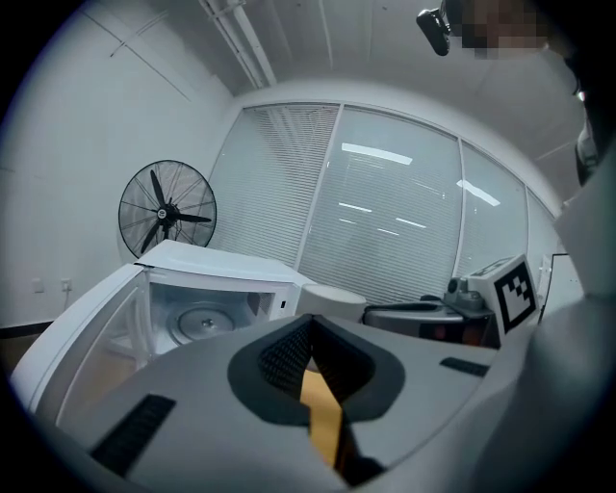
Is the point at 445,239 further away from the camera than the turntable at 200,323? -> Yes
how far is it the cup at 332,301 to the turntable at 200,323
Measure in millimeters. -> 446 mm
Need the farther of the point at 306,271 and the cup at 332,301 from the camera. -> The point at 306,271
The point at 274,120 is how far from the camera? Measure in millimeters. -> 1097 mm
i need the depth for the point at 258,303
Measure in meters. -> 0.41 m
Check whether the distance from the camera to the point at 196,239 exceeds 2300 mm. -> No
